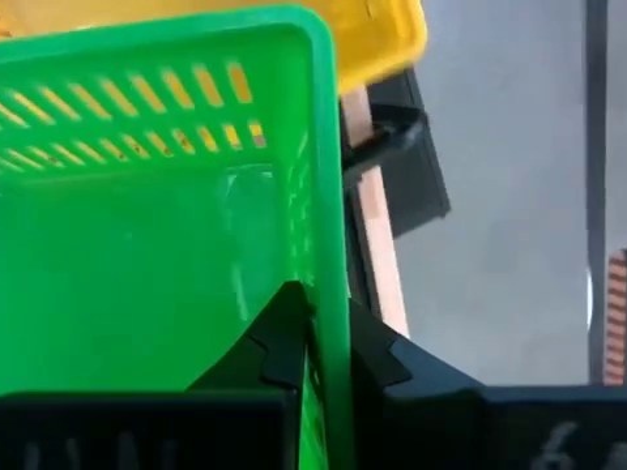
Give the depth of the surface at (248, 161) relative to the camera. [metres] Answer: ~0.156 m
Distance of the surface at (196, 364) from the lens? [metres] Answer: ~0.157 m
Distance of the surface at (580, 242) from the lens? [metres] Answer: ~1.574 m
I need to know: is the surface at (371, 323) nearer the camera than the surface at (193, 201) is? True or false? Answer: true
Need depth of the surface at (536, 162) from the camera. [metres] Answer: ~1.423 m
